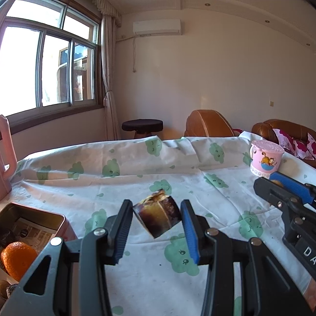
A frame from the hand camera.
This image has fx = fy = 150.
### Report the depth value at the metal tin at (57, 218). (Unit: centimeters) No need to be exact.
The metal tin at (57, 218) sits about 16 centimeters away.

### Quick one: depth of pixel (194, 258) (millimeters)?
Approximately 66 millimeters.

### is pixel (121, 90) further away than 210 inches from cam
no

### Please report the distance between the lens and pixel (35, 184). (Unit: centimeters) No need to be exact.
Depth: 28 centimeters.

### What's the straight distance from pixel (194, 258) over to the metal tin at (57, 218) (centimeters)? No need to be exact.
Close to 18 centimeters.

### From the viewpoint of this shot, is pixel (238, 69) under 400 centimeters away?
yes

